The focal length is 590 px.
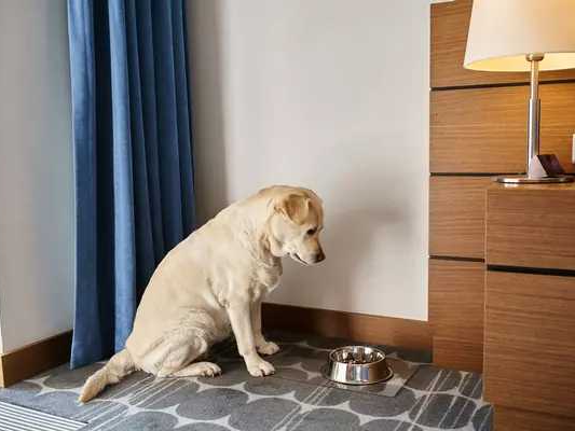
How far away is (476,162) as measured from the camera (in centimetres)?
225

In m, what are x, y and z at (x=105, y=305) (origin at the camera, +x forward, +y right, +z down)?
(2.66, -0.82, 0.41)

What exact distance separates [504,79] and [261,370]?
1.43m

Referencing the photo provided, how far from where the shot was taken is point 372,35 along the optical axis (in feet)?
8.40

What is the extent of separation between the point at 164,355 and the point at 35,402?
488mm

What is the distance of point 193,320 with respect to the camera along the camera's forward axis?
7.56 ft

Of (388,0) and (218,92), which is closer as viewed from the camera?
(388,0)

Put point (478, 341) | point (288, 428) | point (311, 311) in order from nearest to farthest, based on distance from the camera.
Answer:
point (288, 428) → point (478, 341) → point (311, 311)

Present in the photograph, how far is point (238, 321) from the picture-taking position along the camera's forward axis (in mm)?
2333

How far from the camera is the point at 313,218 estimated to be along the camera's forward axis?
7.33 ft

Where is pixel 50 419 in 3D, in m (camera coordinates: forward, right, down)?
(2.01, -0.81, 0.70)

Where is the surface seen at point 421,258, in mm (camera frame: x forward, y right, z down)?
(2570, 576, 184)

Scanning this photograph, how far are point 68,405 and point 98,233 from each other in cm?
80

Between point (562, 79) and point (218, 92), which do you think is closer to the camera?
point (562, 79)

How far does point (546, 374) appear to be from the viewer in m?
1.65

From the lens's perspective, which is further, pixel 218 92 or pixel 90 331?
pixel 218 92

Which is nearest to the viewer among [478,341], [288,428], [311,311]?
[288,428]

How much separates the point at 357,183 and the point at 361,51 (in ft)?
1.90

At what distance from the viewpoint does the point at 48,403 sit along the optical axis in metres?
2.14

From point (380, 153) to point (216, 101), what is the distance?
921 millimetres

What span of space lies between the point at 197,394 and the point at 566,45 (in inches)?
65.9

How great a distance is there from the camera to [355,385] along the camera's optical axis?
2.22 metres

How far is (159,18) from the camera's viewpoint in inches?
110
